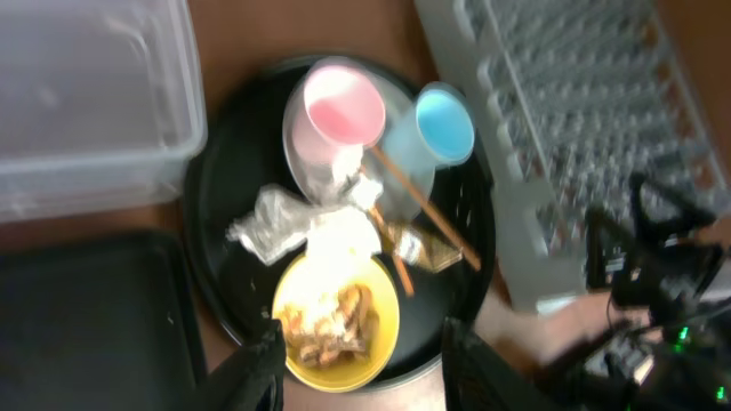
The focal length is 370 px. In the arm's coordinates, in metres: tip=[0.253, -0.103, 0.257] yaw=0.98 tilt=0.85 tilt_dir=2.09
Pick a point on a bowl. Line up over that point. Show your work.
Bowl: at (313, 277)
Spot straight below the gripper: (229, 320)
Offset right in the image: about 0.074 m
Offset up in the image: about 0.039 m
Image right, in the arm's axes = (cos(yaw), sin(yaw)) = (cos(0.98), sin(0.98)) = (0.557, 0.830)
Image up, in the arm's axes = (-sin(yaw), cos(yaw)) = (-0.830, 0.557)
Move = offset right * image right + offset up * image up = 0.074 * (0.557, 0.830) + 0.039 * (-0.830, 0.557) = (0.009, 0.083) m
Target = tip + move = (0.253, -0.103) + (0.009, 0.083) = (0.262, -0.020) m
Length of the move = sqrt(0.009^2 + 0.083^2) = 0.083 m
Already lined up (within 0.02 m)? 0.083 >= 0.02, so no
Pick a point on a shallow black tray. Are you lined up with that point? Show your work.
Shallow black tray: at (240, 164)
Spot straight below the gripper: (229, 320)
Offset right in the image: about -0.003 m
Offset up in the image: about 0.145 m
Image right, in the arm's axes = (cos(yaw), sin(yaw)) = (cos(0.98), sin(0.98)) = (0.557, 0.830)
Image up, in the arm's axes = (-sin(yaw), cos(yaw)) = (-0.830, 0.557)
Move = offset right * image right + offset up * image up = -0.003 * (0.557, 0.830) + 0.145 * (-0.830, 0.557) = (-0.122, 0.078) m
Target = tip + move = (0.253, -0.103) + (-0.122, 0.078) = (0.131, -0.025) m
Length of the move = sqrt((-0.122)^2 + 0.078^2) = 0.145 m
Lined up (within 0.02 m)? 0.145 >= 0.02, so no
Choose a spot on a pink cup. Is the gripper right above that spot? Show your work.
Pink cup: at (338, 125)
Spot straight below the gripper: (229, 320)
Offset right in the image: about 0.074 m
Offset up in the image: about 0.179 m
Image right, in the arm's axes = (cos(yaw), sin(yaw)) = (cos(0.98), sin(0.98)) = (0.557, 0.830)
Image up, in the arm's axes = (-sin(yaw), cos(yaw)) = (-0.830, 0.557)
Move = offset right * image right + offset up * image up = 0.074 * (0.557, 0.830) + 0.179 * (-0.830, 0.557) = (-0.107, 0.161) m
Target = tip + move = (0.253, -0.103) + (-0.107, 0.161) = (0.146, 0.058) m
Length of the move = sqrt((-0.107)^2 + 0.161^2) = 0.193 m
Lined up (within 0.02 m)? 0.193 >= 0.02, so no
